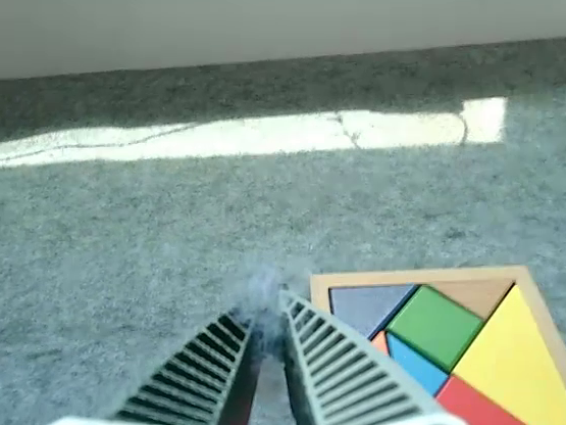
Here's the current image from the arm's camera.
Give the depth of the tray at x=414, y=277 relative to the camera. I need it in metres. Leave out the unit.
Answer: 0.255
From where this photo was taken, how far away is point x=484, y=38 in metres? Leave out the unit.
Answer: 0.464
Need the farther of point x=526, y=310 and point x=264, y=22 from the camera.
Answer: point x=264, y=22
Which one is more in the foreground, point x=157, y=144 or point x=75, y=280?
Answer: point x=75, y=280
How much distance separates the camera from point x=129, y=172 in metres? Leave out the unit.
Answer: 0.346
What is the distance between the camera and point x=93, y=249 in metres? Leave out the unit.
Answer: 0.291
how far apart point x=75, y=280 and the tray at x=414, y=277
I need it in metres. Leave out the unit.
Answer: 0.197
